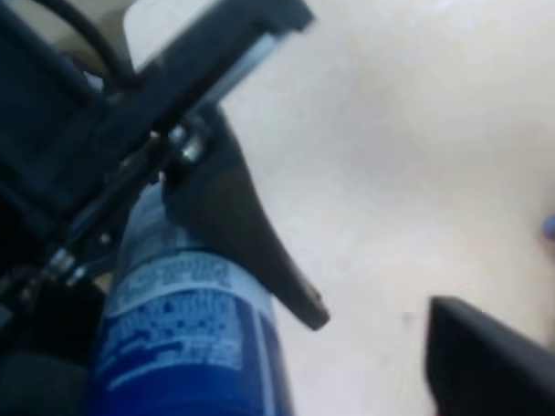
Question: Kindly provide the distance between the point at (369, 77) and the point at (417, 227). (Unit: centimetres) Round it. Answer in JSON.
Answer: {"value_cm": 15}

Question: What's the camera's distance to the point at (417, 227), in centimetres? Round it. Answer in JSON.
Answer: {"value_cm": 43}

Question: If I'm looking through this camera, how far away is the point at (369, 77), in centimetres? Round it. Answer in JSON.
Answer: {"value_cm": 49}

